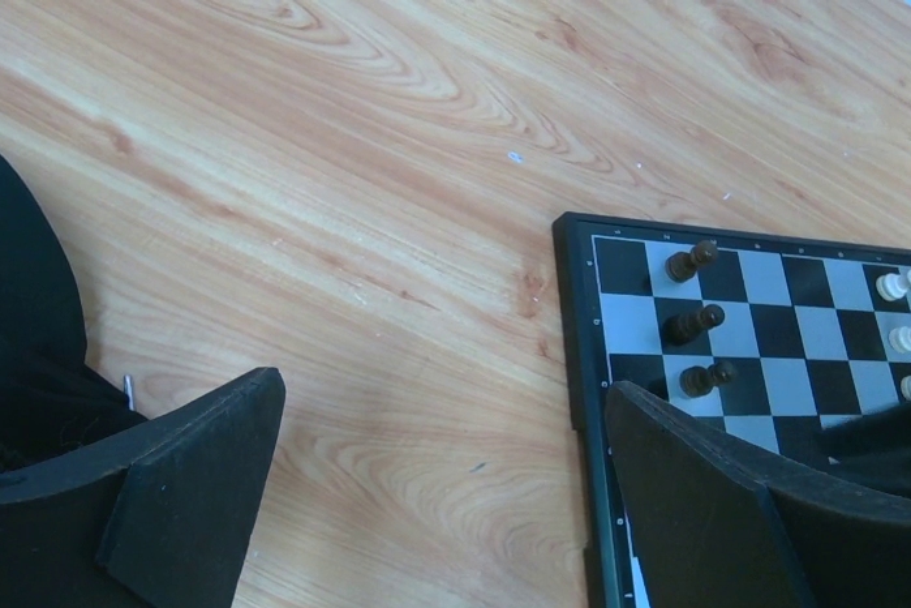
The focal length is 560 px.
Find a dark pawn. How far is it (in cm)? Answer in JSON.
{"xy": [686, 261], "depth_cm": 29.2}
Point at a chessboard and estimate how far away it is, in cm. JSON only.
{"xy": [809, 319], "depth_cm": 32.4}
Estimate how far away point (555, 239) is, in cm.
30.6
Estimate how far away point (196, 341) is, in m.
0.24
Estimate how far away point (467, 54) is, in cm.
33.1
